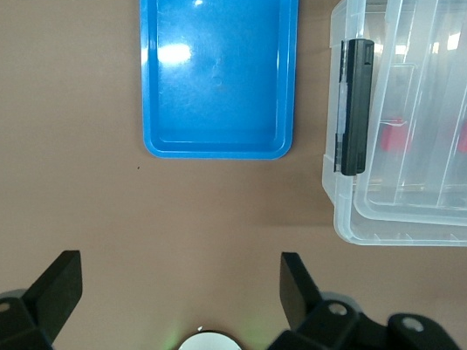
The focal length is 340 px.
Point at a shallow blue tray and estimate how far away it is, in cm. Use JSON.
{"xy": [219, 20], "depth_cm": 59.1}
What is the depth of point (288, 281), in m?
0.136
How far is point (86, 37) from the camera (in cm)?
61.0
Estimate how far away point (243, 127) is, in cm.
62.3
